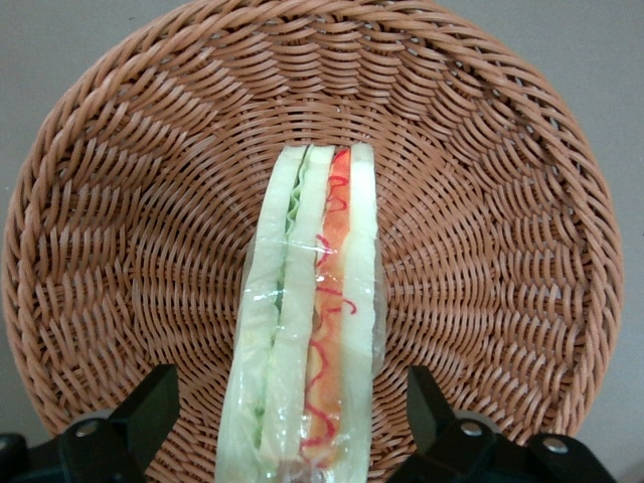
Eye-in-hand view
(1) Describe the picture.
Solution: A long sandwich in clear wrapping lies in a round woven wicker basket, with two black gripper jaws at the bottom of the view.
(2) Estimate the camera's range to the sandwich seen at column 310, row 332. Use centimeters.
Solution: 13.8 cm.
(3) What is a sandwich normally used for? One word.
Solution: Eating
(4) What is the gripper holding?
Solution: The gripper isn't holding anything; its jaws are open.
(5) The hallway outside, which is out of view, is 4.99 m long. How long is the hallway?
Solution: The hallway is 4.99 m long.
(6) How far is the spot at column 252, row 385 from the reddish-brown wicker basket seen at column 111, row 231 (centimeters)?
Solution: 13.6 cm.
